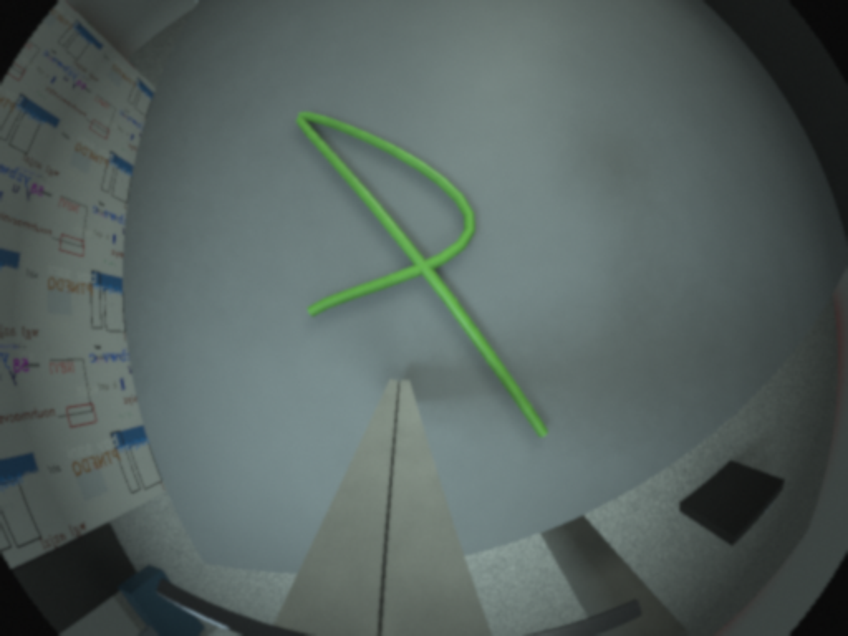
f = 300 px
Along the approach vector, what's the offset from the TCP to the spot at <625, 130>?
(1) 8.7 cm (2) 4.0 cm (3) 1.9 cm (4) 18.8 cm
(1)

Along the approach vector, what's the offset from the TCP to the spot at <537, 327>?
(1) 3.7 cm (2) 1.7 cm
(2)

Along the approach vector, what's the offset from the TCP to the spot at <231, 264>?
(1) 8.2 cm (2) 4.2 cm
(2)

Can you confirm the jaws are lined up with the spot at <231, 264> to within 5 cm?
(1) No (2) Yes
(1)

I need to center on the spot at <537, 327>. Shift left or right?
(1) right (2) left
(1)

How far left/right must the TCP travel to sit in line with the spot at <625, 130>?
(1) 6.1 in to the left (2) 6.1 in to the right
(2)

